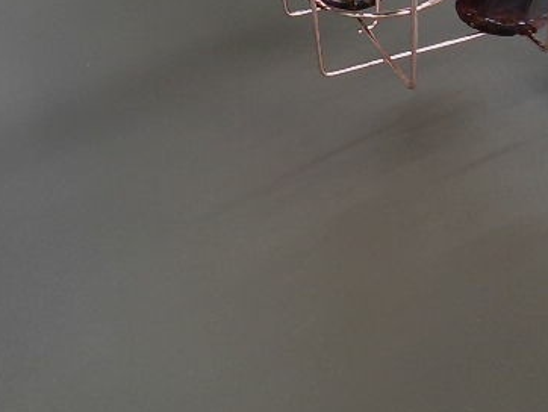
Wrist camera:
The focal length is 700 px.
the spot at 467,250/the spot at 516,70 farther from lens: the spot at 516,70
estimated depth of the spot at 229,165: 59.5 centimetres
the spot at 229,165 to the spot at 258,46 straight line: 19.2 centimetres
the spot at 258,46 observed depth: 73.1 centimetres
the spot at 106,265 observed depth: 54.8 centimetres
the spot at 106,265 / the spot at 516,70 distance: 36.7 centimetres
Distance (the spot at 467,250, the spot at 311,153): 16.9 centimetres
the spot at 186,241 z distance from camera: 54.0 centimetres
